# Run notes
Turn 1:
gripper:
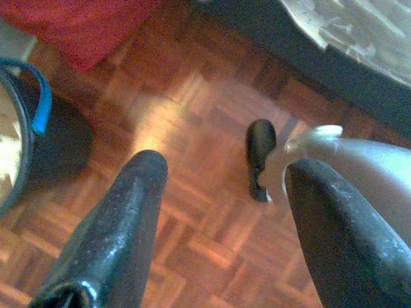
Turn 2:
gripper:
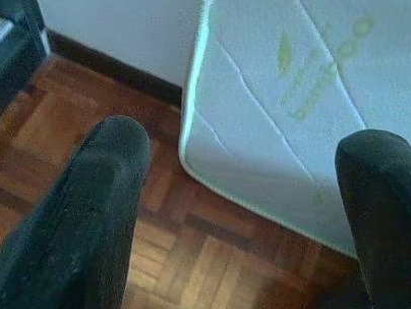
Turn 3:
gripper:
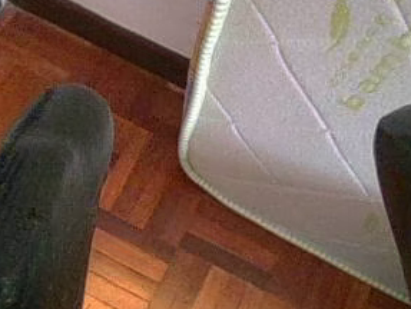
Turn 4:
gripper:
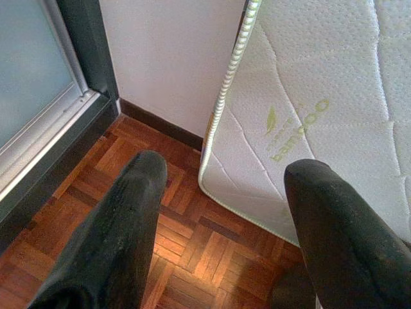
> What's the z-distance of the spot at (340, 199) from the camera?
0.071 metres, roughly.
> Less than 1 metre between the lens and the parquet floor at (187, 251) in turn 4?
Yep
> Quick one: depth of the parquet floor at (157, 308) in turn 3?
Approximately 0.739 metres.
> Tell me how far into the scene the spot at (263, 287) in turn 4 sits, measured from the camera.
Its depth is about 0.709 metres.
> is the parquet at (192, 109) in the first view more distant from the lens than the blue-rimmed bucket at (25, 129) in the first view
Yep
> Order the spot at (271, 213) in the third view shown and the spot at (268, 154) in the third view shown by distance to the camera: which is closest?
It's the spot at (268, 154) in the third view shown.
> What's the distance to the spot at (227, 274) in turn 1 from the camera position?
I'd estimate 0.686 metres.
